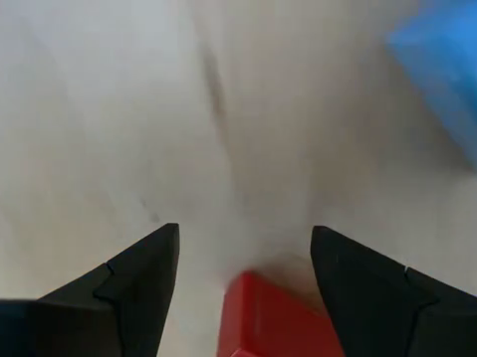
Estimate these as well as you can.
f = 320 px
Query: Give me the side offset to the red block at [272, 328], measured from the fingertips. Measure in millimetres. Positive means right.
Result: +9
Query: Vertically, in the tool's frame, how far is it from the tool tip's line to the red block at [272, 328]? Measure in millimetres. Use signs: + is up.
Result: -27
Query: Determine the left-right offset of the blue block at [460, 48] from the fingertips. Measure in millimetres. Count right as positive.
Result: +43
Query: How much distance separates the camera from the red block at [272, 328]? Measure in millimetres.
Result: 107
